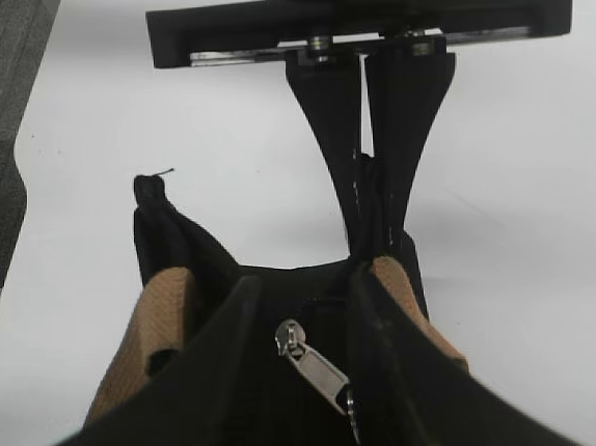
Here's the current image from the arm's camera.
As seen in the photo, which lies farther from the camera: the point at [379, 156] or the point at [460, 306]? Answer in a sentence. -> Of the two, the point at [379, 156] and the point at [460, 306], the farther is the point at [460, 306].
Along the camera's viewing axis, how much farther is the point at [557, 208] than the point at [188, 413]? Answer in a sentence. -> The point at [557, 208] is farther from the camera than the point at [188, 413] by 0.339 metres.
When you look at this photo, can you tell me which of the two, the point at [251, 401] or the point at [28, 220], is positioned farther away from the camera that took it? Answer in a sentence. -> Looking at the point at [251, 401] and the point at [28, 220], the one further back is the point at [28, 220].
